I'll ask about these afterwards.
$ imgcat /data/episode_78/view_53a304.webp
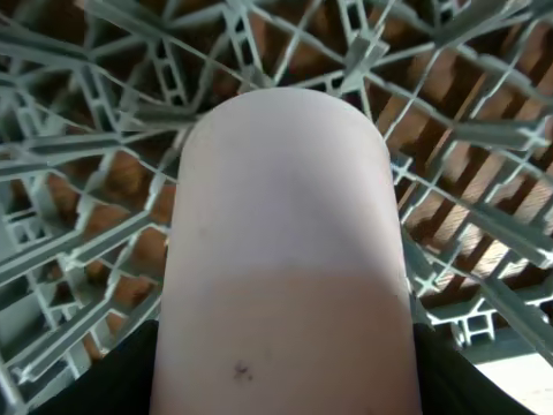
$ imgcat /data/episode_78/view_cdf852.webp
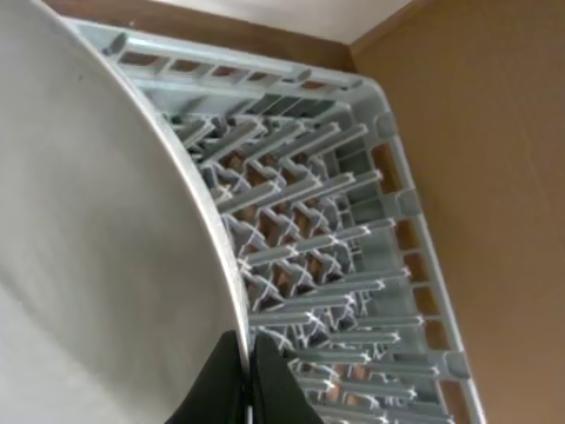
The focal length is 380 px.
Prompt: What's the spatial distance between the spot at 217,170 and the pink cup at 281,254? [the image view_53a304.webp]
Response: Close to 1.1 inches.

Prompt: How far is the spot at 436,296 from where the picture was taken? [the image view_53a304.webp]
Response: Roughly 10.2 inches from the viewpoint.

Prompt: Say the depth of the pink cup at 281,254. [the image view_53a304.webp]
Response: That's 3.0 inches.

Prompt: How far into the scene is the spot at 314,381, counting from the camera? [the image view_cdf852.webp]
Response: About 14.6 inches from the camera.

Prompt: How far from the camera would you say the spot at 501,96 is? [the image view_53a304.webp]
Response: Estimated at 8.9 inches.

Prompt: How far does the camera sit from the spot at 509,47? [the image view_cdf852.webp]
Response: Maybe 21.1 inches.

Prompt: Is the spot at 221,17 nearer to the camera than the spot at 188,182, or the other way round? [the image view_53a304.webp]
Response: The spot at 188,182 sits closer.

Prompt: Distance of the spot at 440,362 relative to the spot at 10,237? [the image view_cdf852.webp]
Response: It comes to 18.6 inches.

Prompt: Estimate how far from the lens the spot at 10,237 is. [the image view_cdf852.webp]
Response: That's 4.1 inches.

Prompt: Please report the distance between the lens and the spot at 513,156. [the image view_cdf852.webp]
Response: Estimated at 21.5 inches.

